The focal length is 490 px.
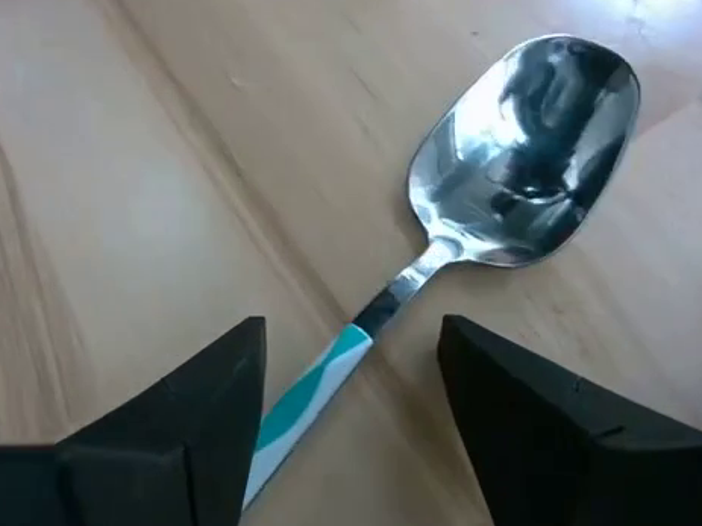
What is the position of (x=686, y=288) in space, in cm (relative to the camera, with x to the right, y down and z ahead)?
(6.6, 0.5, 10.0)

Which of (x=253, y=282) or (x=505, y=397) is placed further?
(x=253, y=282)

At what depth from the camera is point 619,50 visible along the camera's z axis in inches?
4.90

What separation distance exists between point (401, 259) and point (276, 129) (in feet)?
0.153

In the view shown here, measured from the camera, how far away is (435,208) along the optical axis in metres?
0.103

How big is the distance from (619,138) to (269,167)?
7.6 cm

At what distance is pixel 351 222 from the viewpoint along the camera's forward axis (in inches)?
4.44

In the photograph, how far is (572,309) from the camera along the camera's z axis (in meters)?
0.100

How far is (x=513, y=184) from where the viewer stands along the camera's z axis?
0.102m

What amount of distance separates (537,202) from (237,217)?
6.6cm

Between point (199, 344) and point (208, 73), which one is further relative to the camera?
point (208, 73)

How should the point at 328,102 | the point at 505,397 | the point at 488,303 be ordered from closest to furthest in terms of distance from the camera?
the point at 505,397 → the point at 488,303 → the point at 328,102

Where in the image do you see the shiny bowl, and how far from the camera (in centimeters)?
(526, 141), 10.2 centimeters

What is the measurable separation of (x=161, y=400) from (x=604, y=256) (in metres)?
0.088

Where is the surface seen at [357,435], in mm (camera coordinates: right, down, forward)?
(1, 33, 94)

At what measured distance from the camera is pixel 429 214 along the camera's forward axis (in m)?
0.104

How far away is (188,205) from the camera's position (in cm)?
11.7

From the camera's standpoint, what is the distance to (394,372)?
9.9cm
